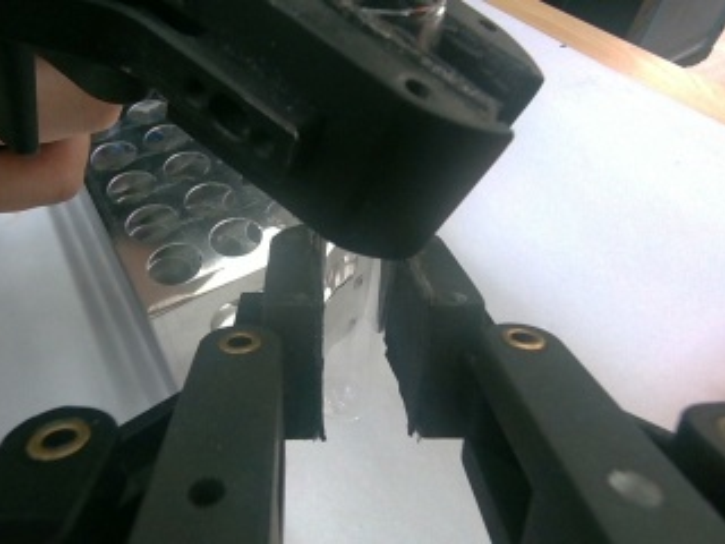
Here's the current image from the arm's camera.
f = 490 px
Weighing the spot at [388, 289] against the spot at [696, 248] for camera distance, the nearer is the spot at [388, 289].
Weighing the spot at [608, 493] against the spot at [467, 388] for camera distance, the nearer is the spot at [608, 493].
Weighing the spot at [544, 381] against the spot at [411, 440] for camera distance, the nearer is the spot at [544, 381].
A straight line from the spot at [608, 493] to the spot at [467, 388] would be 3.3 centimetres long.
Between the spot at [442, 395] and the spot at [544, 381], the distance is 2.0 centimetres.
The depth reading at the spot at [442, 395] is 8.2 centimetres.
